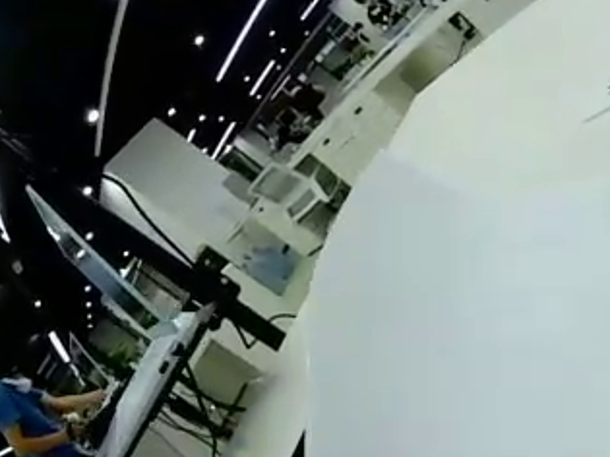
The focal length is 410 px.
**Question:** Which of these two is further from the camera: the point at (552,285), the point at (363,161)?
**Answer:** point at (363,161)

**Question:** Is the point at (525,66) more distant from the camera than 20 cm?
**Answer:** Yes

**Question:** Verify: the point at (529,291) has smaller depth from the camera than the point at (126,171).
**Answer:** Yes

**Question:** Measure the straight-line distance from the point at (126,171) to the point at (208,283). Answer in cm. Just the number.
**Answer:** 436.2

**Question:** What is the distance between the camera and the point at (210,368) in cm? Just the number.
**Answer:** 179.7

**Question:** What depth does the camera see the point at (208,283) at in cm? Just the number.
**Answer:** 59.4

